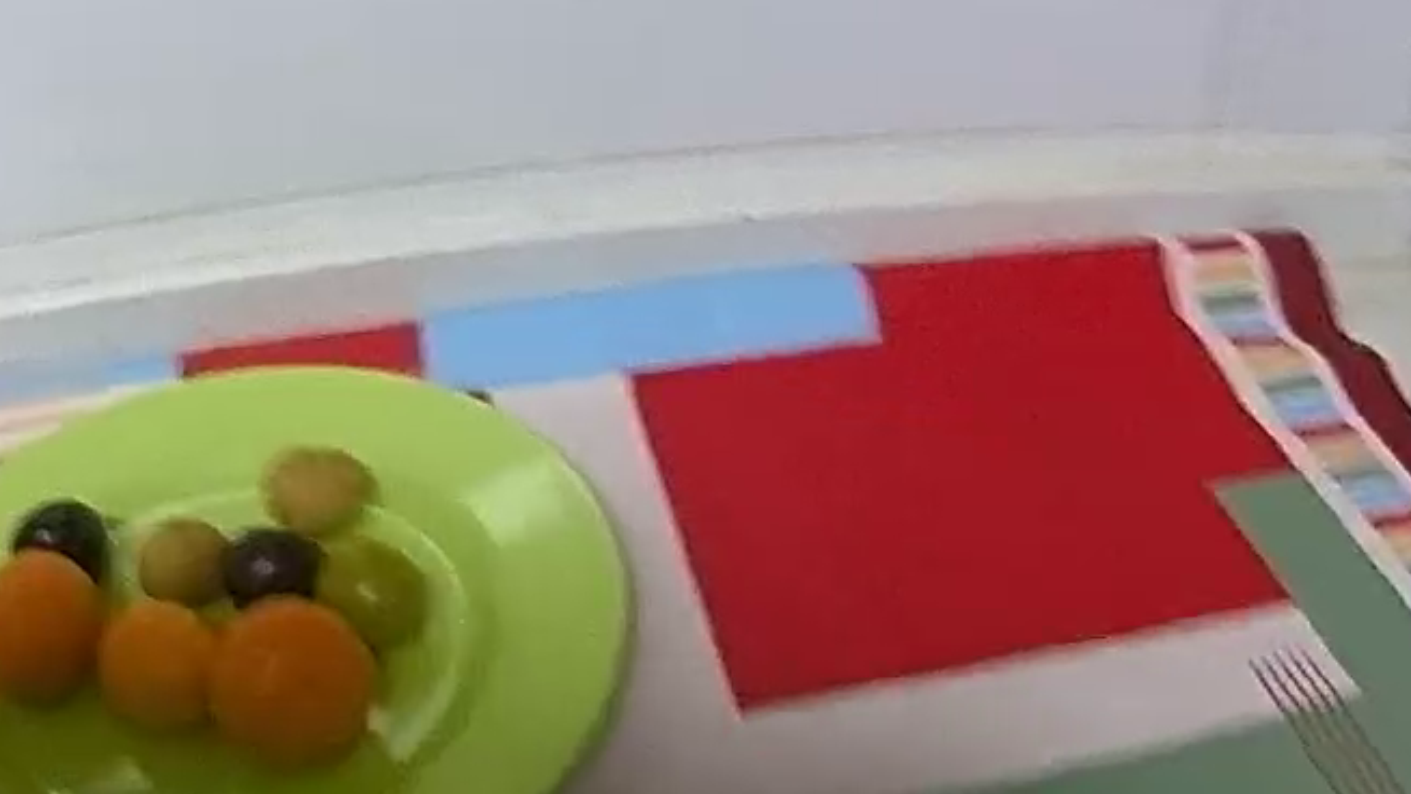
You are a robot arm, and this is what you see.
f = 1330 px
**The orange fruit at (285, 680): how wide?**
1.5 inches

